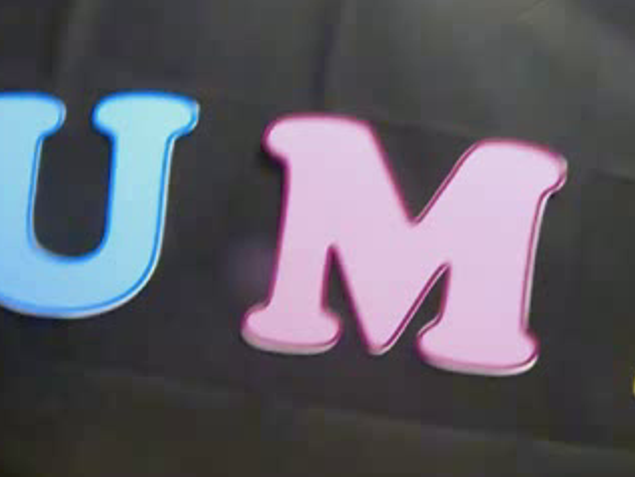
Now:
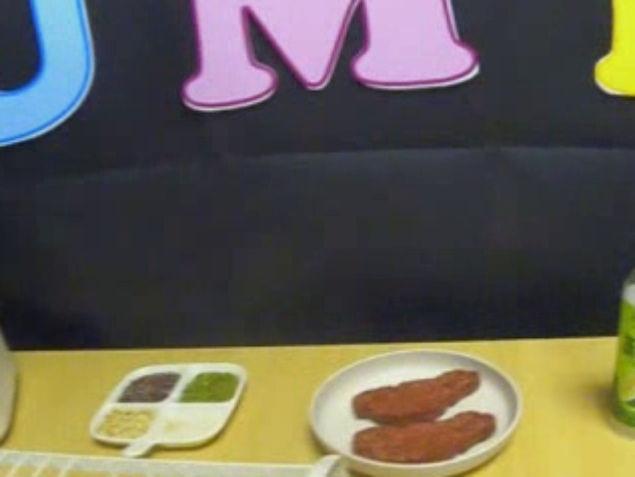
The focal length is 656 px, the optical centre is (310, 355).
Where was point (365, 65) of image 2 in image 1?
[431, 338]
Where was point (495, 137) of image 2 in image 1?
[528, 427]
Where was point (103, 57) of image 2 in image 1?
[168, 251]
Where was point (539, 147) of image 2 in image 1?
[564, 442]
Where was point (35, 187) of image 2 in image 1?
[54, 364]
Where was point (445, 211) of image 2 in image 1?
out of view
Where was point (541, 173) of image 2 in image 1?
[560, 462]
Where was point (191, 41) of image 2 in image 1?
[267, 265]
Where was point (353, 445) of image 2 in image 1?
out of view
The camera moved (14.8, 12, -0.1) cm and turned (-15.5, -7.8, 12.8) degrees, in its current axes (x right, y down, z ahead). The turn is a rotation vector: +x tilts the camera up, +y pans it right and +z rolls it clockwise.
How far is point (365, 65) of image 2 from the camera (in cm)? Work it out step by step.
Match in image 1: (431, 338)
Lens distortion: too large to triangulate
Depth ≈ 71.2 cm
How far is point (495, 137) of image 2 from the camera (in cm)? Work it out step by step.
Match in image 1: (528, 427)
Lens distortion: too large to triangulate
Depth ≈ 73.7 cm
